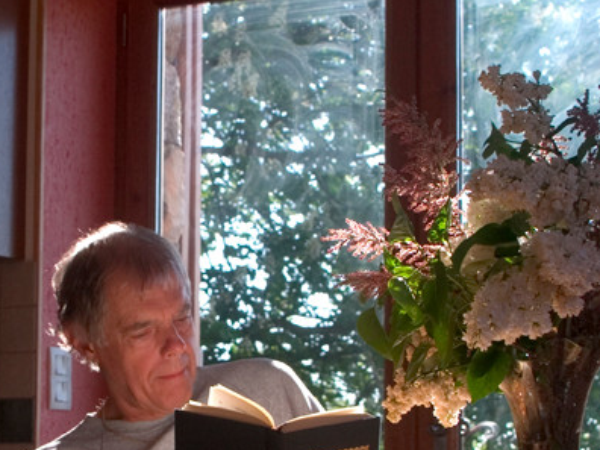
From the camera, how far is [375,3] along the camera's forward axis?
361 cm

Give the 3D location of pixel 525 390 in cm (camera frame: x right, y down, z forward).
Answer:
(22, 16, 153)

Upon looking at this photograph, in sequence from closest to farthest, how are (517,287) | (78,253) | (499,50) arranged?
(517,287) < (78,253) < (499,50)

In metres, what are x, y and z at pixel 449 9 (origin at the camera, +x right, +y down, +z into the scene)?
(0.33, -0.48, 3.50)

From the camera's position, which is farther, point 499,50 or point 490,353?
point 499,50

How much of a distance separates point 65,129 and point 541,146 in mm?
2318

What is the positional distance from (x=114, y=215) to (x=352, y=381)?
75 cm

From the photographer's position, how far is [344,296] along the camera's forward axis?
3587 mm

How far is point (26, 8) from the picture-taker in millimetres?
3714

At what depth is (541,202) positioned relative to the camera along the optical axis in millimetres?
1448

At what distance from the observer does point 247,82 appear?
3.73 meters

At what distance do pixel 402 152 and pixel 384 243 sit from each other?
1936 mm

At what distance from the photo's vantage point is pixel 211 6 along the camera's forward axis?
3.79 meters

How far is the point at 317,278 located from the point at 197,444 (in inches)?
67.0

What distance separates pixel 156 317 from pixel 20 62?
1.37 m

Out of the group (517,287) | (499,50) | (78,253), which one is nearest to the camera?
(517,287)

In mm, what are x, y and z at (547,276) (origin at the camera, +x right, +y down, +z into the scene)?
(224, 47, 1420)

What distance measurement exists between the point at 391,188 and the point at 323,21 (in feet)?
6.98

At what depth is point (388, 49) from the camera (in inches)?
139

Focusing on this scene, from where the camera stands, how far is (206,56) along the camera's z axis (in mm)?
3791

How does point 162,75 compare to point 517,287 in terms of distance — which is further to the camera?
point 162,75

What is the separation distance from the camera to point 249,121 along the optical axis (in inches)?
147

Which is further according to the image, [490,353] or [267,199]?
[267,199]
